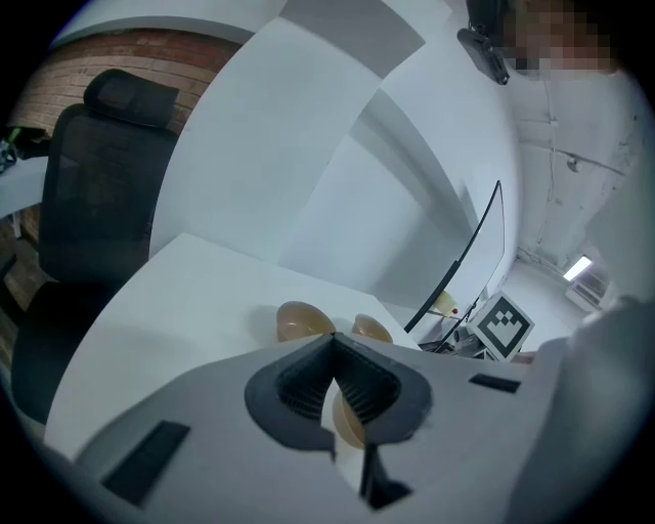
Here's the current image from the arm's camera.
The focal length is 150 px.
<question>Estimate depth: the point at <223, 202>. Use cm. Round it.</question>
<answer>36cm</answer>
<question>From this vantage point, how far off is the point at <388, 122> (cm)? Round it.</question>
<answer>50cm</answer>
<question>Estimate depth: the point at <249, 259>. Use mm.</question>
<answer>426mm</answer>
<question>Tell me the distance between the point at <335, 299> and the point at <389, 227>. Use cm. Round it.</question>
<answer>52cm</answer>
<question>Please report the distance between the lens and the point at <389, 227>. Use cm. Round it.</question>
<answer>80cm</answer>
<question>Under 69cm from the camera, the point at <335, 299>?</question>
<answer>yes</answer>
